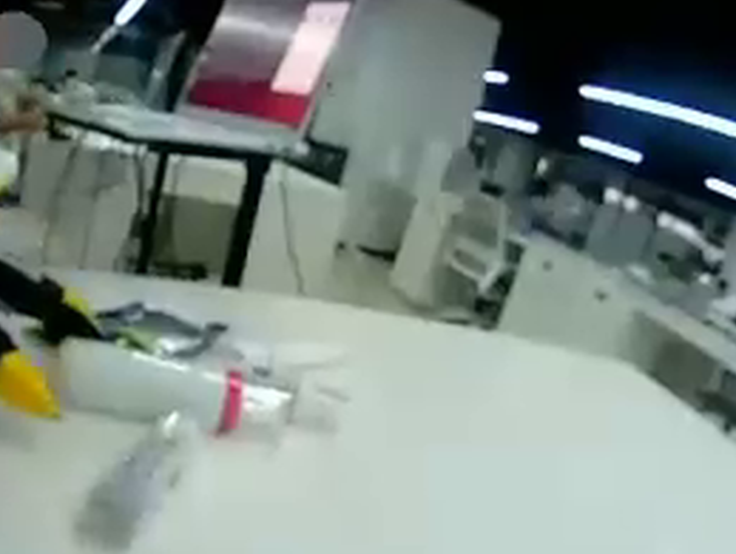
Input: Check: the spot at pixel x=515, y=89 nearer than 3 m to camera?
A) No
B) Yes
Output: A
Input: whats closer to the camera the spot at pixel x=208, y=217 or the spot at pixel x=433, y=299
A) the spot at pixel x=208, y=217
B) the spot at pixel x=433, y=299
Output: A
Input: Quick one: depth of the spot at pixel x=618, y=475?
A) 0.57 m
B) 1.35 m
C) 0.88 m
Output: A
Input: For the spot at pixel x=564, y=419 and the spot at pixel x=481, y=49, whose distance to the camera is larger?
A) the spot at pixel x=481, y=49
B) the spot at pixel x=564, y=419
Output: A
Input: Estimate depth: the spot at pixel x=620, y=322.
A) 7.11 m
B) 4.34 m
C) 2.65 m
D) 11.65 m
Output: C
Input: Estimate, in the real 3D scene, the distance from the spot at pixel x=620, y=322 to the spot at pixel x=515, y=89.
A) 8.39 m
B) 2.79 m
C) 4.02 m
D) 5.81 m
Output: C
